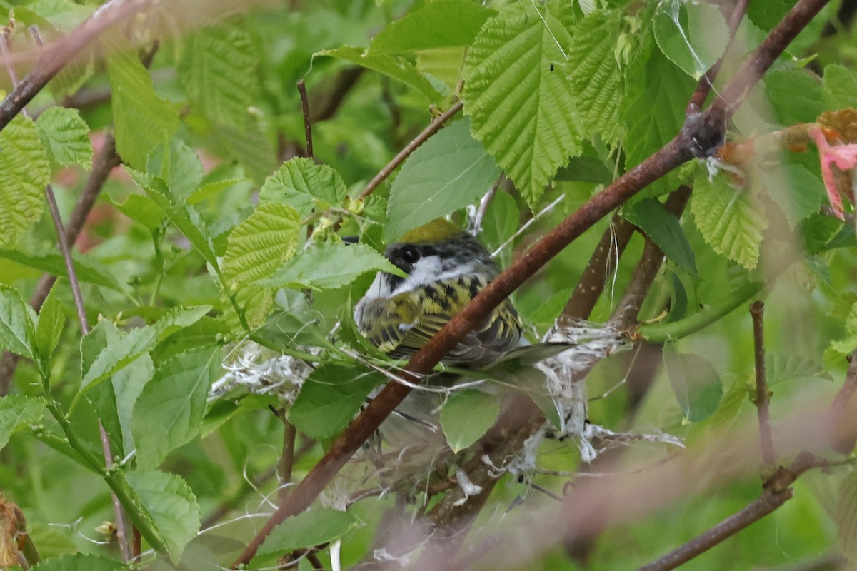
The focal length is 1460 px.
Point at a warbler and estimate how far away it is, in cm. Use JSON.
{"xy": [436, 297], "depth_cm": 52.2}
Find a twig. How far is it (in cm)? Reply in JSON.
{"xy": [762, 383], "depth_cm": 40.5}
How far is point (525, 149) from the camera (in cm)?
37.3
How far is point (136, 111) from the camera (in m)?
0.46
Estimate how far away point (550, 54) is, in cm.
37.4
